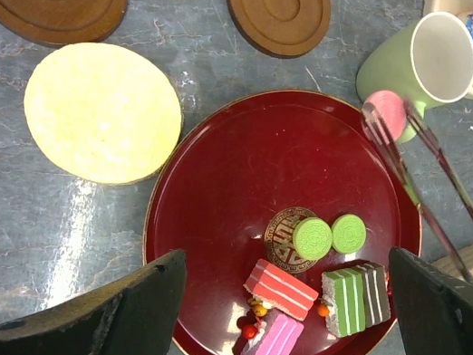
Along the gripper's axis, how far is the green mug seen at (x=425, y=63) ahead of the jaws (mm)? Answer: 279 millimeters.
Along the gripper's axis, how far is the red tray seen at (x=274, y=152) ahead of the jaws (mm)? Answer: 198 millimeters.
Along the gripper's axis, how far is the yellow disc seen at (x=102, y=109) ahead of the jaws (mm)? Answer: 149 millimeters.
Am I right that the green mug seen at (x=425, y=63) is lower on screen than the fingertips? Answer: No.
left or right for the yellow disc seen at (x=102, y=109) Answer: Left.
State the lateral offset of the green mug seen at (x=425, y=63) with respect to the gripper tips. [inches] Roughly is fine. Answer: Right 6 inches.
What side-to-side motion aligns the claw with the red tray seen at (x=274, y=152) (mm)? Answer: Left 14 millimeters.
